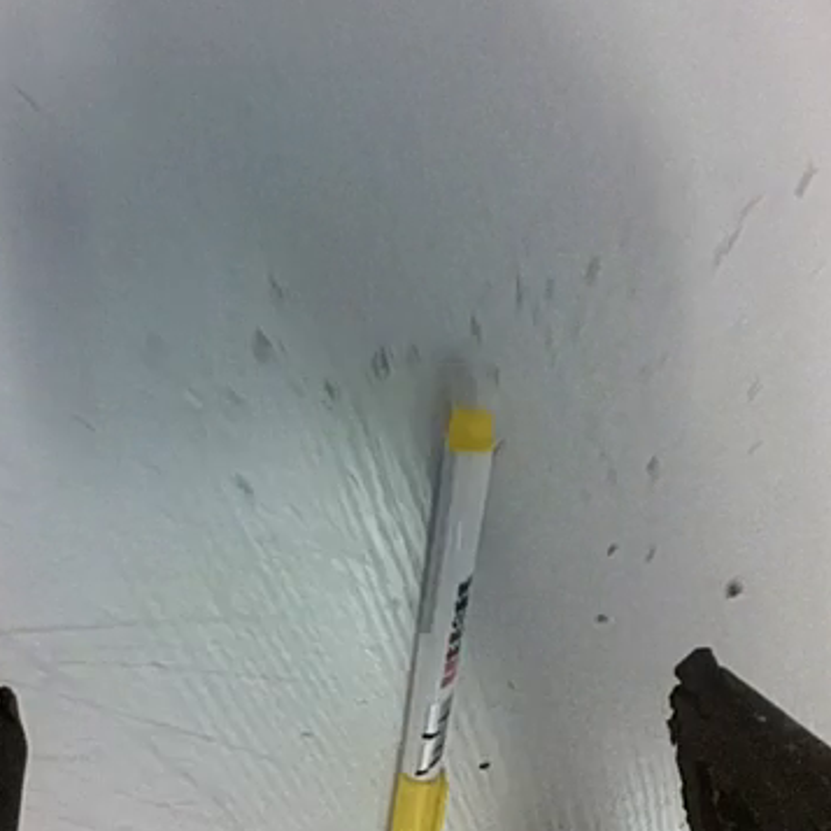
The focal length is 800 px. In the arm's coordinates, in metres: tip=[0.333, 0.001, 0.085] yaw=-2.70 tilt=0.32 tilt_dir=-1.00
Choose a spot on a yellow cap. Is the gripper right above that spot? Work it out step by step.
Yellow cap: at (415, 797)
Going straight down, the gripper lands at: (366, 496)
Error right in the image ≈ 0.013 m
Error up in the image ≈ -0.094 m
Image right, in the arm's axes = (cos(yaw), sin(yaw)) = (cos(-2.70), sin(-2.70)) = (-0.904, -0.427)
Image up, in the arm's axes = (-sin(yaw), cos(yaw)) = (0.427, -0.904)
Move = error right × image right + error up × image up = 0.013 × (-0.904, -0.427) + (-0.094) × (0.427, -0.904) = (-0.052, 0.079) m
Target = tip + move = (0.333, 0.001) + (-0.052, 0.079) = (0.281, 0.080) m
Distance to move = √((-0.052)² + 0.079²) = 0.095 m
Lined up (within 0.02 m)? 0.095 ≥ 0.02, so no
